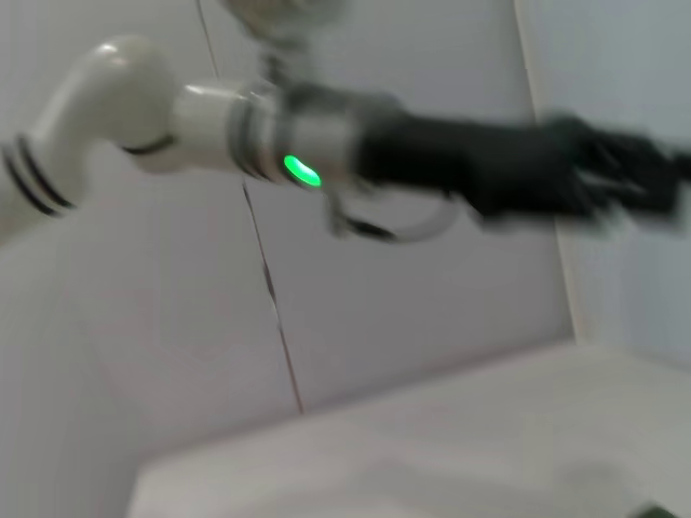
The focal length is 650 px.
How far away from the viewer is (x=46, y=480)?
0.811 meters

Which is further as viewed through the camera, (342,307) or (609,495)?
(342,307)

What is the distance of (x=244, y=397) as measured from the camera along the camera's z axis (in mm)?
868

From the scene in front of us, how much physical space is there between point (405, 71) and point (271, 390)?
470 mm

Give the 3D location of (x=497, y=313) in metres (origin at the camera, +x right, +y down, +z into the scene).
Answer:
(0.209, 0.077, 0.947)

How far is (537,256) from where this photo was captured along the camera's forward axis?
3.139 feet

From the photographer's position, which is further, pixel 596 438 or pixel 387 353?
pixel 387 353

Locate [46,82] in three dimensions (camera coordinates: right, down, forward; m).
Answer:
(-0.365, -0.212, 0.787)

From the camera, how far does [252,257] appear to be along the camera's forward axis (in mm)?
860

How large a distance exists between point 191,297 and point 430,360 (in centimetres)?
34.2

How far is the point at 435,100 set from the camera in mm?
912

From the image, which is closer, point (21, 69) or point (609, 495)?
point (609, 495)

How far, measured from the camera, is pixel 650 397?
0.733 m

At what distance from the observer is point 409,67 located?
901mm

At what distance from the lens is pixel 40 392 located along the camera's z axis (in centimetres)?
80.0

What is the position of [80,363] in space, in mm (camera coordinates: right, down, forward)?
(-335, 126, 811)

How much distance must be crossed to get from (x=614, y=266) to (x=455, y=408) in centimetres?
27.3

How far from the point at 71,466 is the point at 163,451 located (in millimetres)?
109

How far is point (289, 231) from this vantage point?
871mm

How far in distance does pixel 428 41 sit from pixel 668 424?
0.568m

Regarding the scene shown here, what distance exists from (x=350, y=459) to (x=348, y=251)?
0.282 meters
